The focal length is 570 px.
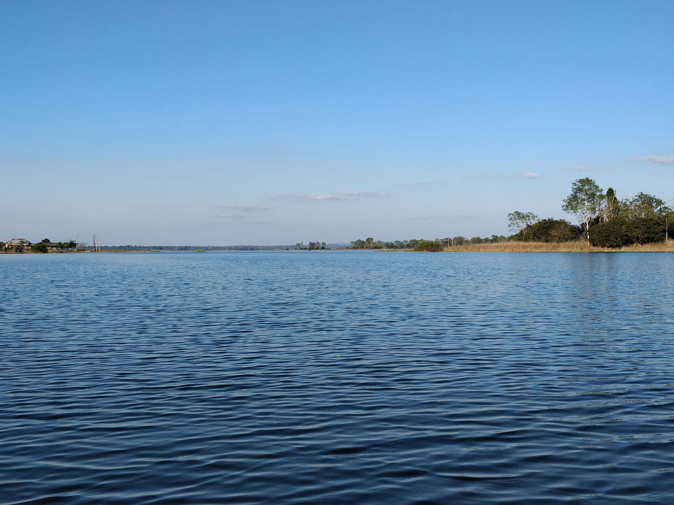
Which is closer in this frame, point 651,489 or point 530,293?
point 651,489

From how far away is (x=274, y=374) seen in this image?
11610 mm

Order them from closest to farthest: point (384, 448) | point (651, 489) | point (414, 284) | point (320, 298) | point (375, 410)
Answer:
point (651, 489)
point (384, 448)
point (375, 410)
point (320, 298)
point (414, 284)

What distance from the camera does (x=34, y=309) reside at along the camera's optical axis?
78.9ft

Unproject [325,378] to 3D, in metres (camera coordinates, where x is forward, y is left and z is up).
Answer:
(11.21, 0.22, -2.48)

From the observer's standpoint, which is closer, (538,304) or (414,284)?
(538,304)

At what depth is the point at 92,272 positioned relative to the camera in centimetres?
5521

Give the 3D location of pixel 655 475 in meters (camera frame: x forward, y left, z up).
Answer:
(6.14, -3.51, -2.46)

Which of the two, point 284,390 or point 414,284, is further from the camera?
point 414,284

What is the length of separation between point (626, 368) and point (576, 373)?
130cm

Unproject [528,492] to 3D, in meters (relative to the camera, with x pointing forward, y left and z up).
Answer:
(5.75, -1.96, -2.46)

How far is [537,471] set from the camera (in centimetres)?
627

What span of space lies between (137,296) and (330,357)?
19.3 m

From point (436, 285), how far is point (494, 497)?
2935 centimetres

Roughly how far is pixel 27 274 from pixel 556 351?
1908 inches

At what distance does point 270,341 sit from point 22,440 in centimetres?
826

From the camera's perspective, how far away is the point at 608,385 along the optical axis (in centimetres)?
1035

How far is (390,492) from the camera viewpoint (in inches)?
228

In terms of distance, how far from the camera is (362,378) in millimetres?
11184

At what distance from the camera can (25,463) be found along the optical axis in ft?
22.7

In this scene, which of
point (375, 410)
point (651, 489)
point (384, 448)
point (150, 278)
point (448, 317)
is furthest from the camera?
point (150, 278)

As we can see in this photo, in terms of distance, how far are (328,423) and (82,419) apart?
3.77m

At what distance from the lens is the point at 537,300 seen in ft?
81.5
